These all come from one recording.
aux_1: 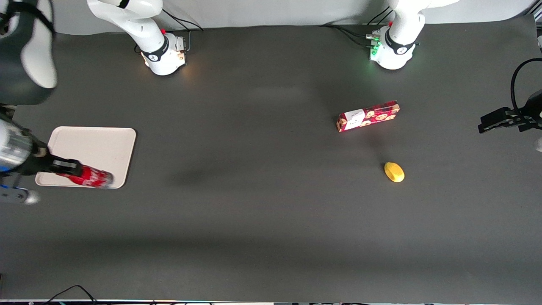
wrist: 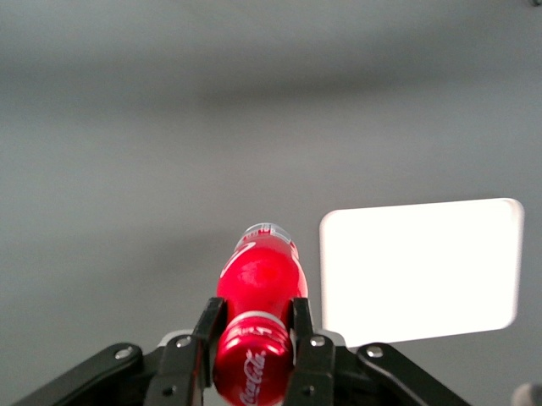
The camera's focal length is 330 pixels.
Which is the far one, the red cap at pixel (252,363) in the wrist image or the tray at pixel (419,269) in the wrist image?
The tray.
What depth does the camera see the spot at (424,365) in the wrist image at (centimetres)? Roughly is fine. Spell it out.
Sixty-five centimetres.
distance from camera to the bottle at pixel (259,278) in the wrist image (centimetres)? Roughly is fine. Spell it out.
Sixteen centimetres.
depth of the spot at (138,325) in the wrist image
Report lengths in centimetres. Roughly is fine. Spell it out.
Fifty-seven centimetres.
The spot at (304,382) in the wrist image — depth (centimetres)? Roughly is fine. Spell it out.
Eight centimetres.
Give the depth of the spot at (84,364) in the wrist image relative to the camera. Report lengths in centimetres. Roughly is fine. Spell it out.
Ten centimetres.
